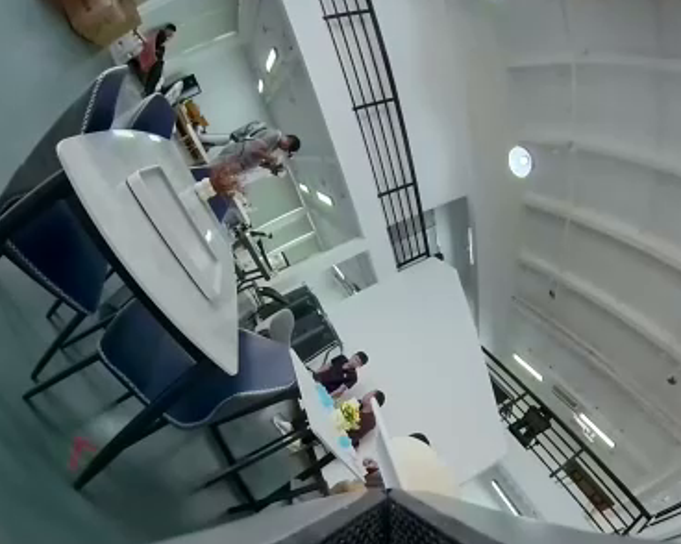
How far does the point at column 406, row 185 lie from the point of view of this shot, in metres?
5.15 m.
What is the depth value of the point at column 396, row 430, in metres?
2.69 m.
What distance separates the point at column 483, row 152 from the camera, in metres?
5.16 m.
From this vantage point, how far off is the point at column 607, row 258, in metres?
4.00 m.
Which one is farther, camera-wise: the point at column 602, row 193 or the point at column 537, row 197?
The point at column 537, row 197.
